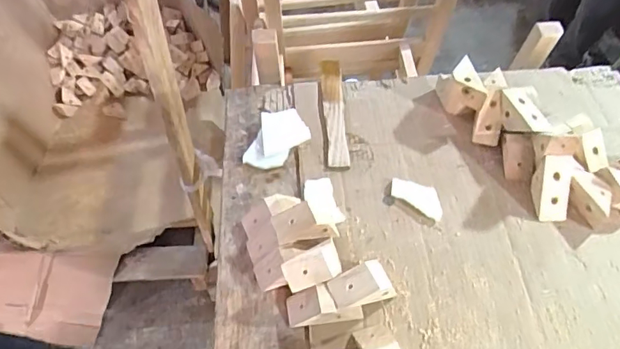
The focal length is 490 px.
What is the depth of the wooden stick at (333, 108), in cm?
74.1
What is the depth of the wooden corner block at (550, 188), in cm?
62.9
